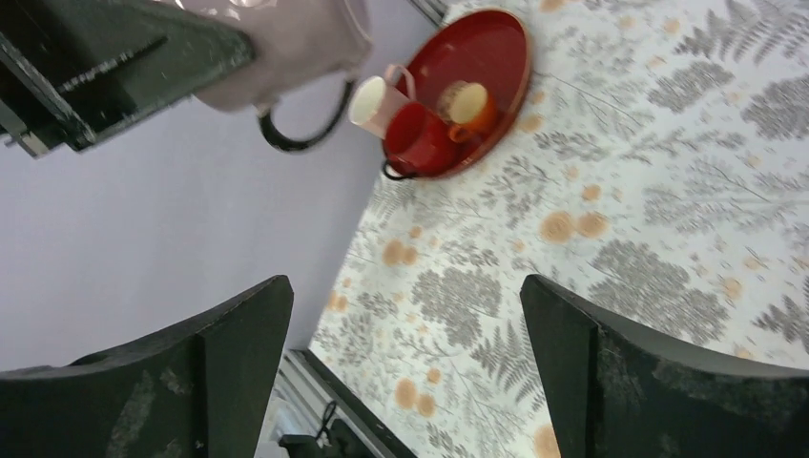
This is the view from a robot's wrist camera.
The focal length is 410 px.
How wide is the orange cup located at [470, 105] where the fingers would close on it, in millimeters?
~70 mm
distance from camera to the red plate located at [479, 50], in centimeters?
~67.8 cm
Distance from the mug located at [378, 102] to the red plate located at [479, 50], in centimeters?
~19.8 cm
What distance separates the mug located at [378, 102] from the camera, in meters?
~0.632 m
